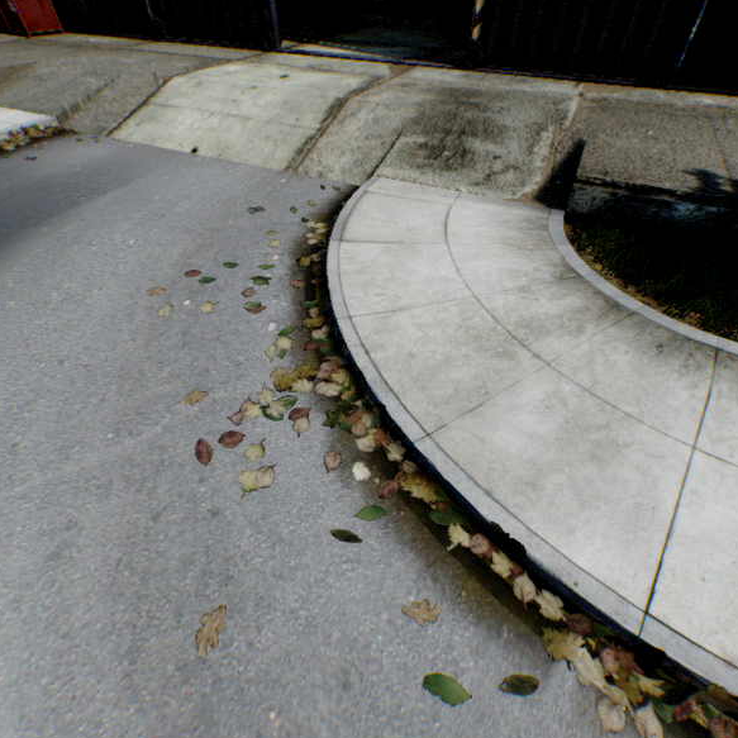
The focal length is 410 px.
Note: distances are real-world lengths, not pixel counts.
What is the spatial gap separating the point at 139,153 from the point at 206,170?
1735mm

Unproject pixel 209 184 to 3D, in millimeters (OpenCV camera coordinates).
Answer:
(-2659, -3104, 6802)

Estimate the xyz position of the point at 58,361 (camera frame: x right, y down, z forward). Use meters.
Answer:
(-2.91, -0.08, 3.90)

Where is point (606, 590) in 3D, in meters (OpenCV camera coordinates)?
(1.35, 1.25, 2.27)

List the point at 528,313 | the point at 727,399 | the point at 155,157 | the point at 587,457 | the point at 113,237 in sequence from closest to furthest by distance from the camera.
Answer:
1. the point at 587,457
2. the point at 727,399
3. the point at 528,313
4. the point at 113,237
5. the point at 155,157

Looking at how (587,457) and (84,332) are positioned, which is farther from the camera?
(84,332)

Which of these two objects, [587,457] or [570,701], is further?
[587,457]

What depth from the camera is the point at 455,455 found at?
2898 millimetres

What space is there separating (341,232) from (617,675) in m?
4.87

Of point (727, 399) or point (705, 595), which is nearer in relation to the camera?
point (705, 595)

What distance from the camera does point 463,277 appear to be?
4.46 metres

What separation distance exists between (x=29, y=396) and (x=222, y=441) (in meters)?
1.85

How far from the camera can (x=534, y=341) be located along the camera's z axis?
3.72 meters

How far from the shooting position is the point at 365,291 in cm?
429

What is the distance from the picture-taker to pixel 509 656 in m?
2.24

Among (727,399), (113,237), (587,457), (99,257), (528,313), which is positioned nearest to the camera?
(587,457)

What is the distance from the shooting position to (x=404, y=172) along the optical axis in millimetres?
6472

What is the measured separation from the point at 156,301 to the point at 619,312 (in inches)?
193

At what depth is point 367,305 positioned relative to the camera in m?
4.12

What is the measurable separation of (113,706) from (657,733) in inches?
108

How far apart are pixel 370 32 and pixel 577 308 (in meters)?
16.4

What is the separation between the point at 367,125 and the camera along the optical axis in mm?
7485

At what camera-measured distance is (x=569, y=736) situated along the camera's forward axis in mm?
2014
